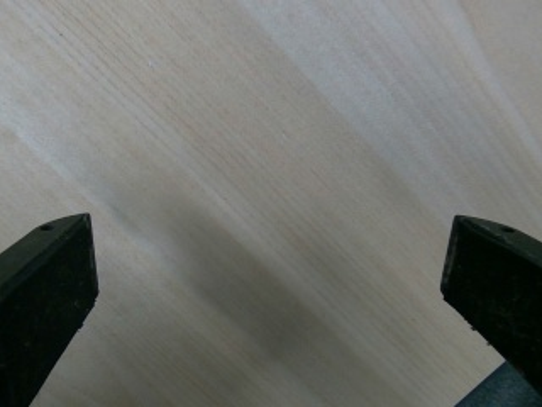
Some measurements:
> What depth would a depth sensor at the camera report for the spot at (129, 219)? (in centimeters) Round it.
~12 centimeters
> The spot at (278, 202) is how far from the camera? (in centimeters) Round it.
~13 centimeters
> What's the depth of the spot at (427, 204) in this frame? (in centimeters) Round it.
~14 centimeters
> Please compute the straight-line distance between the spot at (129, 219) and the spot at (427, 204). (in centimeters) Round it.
~11 centimeters
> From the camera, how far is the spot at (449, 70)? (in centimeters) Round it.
~13 centimeters
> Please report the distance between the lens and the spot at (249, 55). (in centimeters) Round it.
~12 centimeters
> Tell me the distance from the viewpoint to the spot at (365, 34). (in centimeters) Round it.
~12 centimeters
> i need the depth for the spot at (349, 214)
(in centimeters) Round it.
~13 centimeters
